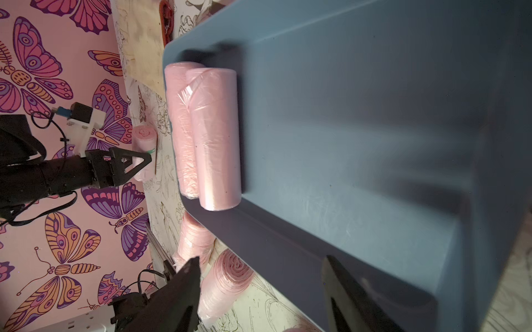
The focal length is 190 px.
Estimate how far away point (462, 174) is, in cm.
8.8
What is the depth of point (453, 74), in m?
0.084
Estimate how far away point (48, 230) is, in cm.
53.5
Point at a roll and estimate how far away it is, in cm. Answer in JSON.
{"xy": [176, 69], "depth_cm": 18.8}
